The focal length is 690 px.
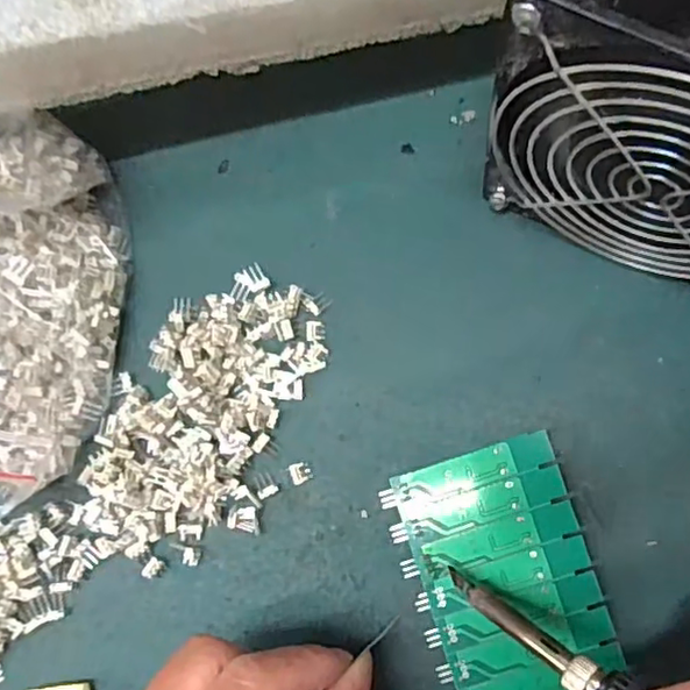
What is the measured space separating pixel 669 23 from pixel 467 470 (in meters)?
0.158

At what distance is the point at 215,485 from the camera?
272mm

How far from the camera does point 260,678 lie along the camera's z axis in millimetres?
191

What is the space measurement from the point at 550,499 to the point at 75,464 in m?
0.181

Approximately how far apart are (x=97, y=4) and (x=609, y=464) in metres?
0.227

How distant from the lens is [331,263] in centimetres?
29.3

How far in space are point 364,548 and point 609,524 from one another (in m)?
0.097

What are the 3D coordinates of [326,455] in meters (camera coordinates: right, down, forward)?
(-0.005, 0.045, 0.275)

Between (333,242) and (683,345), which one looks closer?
(683,345)

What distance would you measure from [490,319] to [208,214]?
0.395ft

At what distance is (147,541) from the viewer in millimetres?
273

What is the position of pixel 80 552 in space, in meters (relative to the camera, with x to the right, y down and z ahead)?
(-0.096, 0.081, 0.276)

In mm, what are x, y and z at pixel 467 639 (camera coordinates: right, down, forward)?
(46, 112, 244)

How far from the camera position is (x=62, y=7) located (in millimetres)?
234

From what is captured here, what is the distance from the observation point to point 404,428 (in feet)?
0.897

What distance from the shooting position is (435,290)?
0.929 ft

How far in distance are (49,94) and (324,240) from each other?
0.329ft

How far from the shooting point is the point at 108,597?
0.273 m

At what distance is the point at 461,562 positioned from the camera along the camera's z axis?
0.822 ft

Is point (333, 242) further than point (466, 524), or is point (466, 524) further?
point (333, 242)
